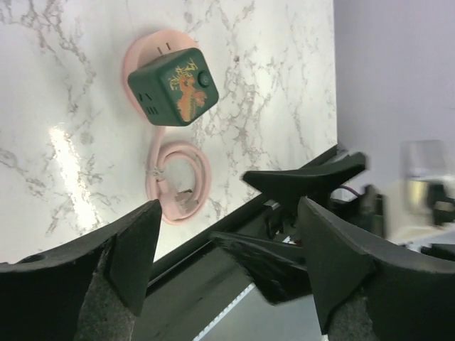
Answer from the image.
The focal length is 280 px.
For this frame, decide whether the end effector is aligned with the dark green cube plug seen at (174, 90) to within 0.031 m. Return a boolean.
False
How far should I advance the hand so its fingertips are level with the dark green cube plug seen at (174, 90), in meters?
0.124 m
